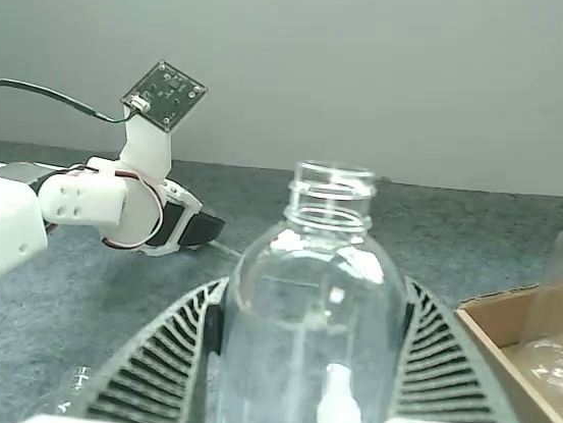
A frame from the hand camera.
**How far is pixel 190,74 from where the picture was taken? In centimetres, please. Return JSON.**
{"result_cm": 47.1}

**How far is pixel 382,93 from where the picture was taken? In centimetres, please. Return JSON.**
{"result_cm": 43.2}

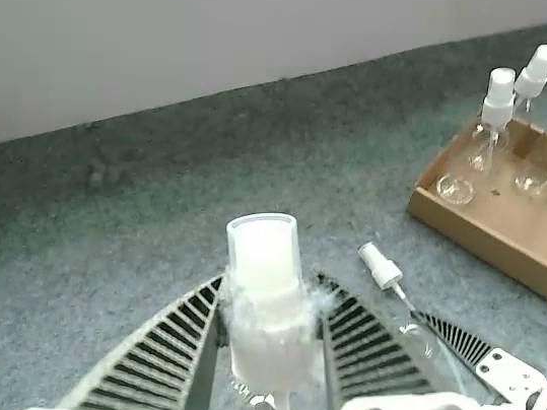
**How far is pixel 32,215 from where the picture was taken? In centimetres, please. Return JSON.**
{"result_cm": 45.4}

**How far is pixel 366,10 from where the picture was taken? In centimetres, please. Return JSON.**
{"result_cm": 53.4}

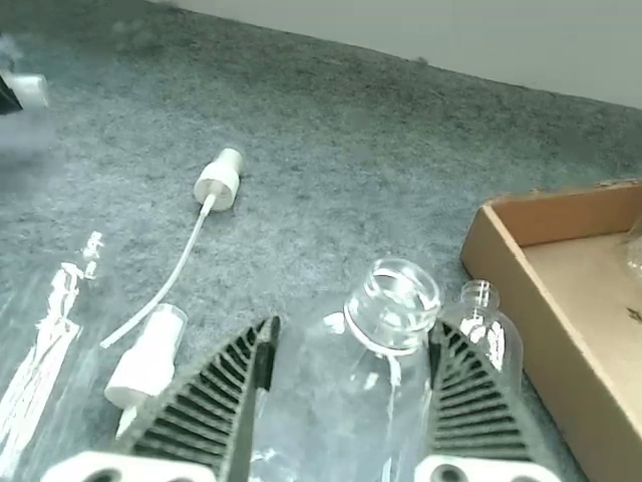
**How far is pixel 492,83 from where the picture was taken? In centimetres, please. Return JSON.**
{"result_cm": 41.0}

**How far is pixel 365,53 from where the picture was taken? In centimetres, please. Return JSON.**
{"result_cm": 42.0}

